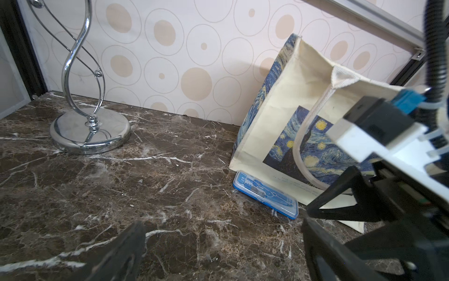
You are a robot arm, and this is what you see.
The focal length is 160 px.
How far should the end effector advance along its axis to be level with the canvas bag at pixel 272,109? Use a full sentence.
Looking down the gripper's axis, the fingertips are behind the canvas bag at pixel 272,109 by 24.1cm.

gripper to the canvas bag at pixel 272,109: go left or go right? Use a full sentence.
To grasp the canvas bag at pixel 272,109, the jaws have to slide right.

